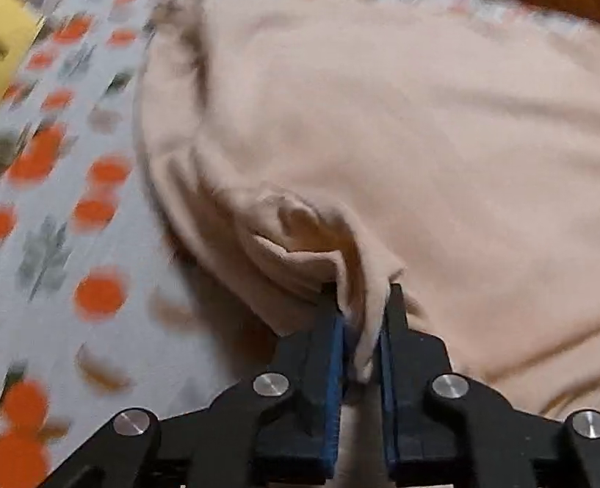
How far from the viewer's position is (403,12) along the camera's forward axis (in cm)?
35.4

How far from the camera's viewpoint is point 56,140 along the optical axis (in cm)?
20.7

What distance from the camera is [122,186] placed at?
195 millimetres

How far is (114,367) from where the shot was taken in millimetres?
146

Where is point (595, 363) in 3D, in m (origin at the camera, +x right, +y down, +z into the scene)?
(0.120, 0.054, 0.156)

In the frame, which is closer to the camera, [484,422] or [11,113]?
[484,422]

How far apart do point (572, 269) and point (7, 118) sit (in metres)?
0.306

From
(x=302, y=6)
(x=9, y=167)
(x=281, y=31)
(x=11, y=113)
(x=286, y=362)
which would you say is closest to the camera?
(x=286, y=362)

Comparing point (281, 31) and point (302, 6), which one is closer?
point (281, 31)

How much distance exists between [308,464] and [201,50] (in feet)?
0.829

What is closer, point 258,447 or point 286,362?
point 258,447

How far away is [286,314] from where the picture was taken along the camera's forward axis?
14.4cm

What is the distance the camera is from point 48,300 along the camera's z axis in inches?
6.14

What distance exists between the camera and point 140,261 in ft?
0.570

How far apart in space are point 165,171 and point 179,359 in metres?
0.088

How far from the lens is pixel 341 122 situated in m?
0.217

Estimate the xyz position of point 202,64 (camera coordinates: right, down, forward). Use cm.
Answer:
(-6.1, -10.5, 25.2)

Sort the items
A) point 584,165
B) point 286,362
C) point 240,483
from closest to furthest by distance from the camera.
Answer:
1. point 240,483
2. point 286,362
3. point 584,165

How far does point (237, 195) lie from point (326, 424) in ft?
0.338

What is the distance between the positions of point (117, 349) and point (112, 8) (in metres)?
0.275

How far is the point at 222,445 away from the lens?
6.8 cm

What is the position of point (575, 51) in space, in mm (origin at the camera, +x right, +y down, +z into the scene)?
(274, -189, 364)

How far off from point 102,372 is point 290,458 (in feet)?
0.330
